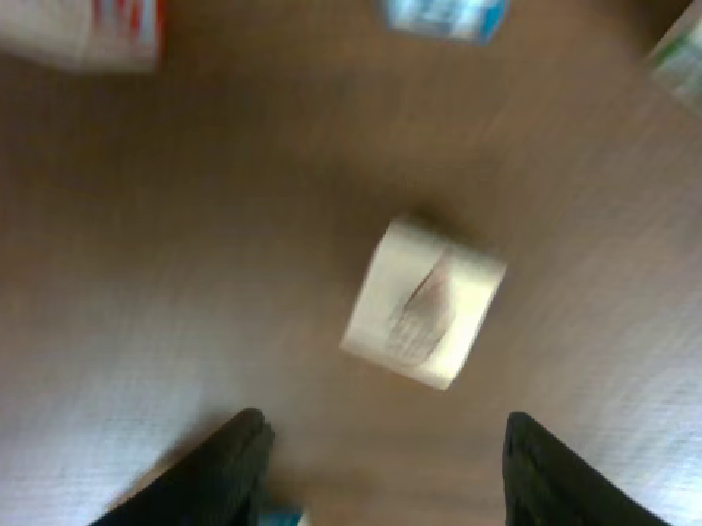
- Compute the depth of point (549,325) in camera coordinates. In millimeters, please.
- 140 millimetres
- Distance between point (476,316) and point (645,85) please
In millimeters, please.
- 81 millimetres
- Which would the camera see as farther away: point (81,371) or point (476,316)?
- Point (81,371)
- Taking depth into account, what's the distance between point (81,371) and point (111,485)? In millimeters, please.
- 46 millimetres
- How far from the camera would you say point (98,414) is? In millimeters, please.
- 181 millimetres
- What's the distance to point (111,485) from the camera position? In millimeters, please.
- 185 millimetres
